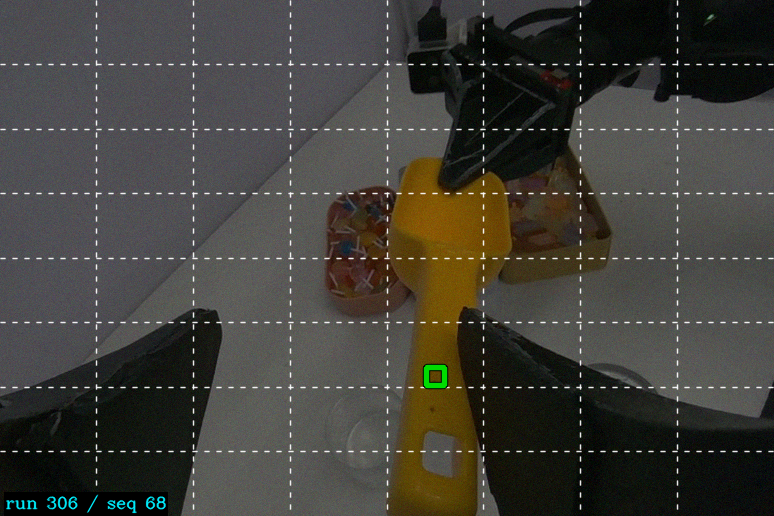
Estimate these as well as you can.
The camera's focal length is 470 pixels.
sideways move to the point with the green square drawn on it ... Right: 3 cm
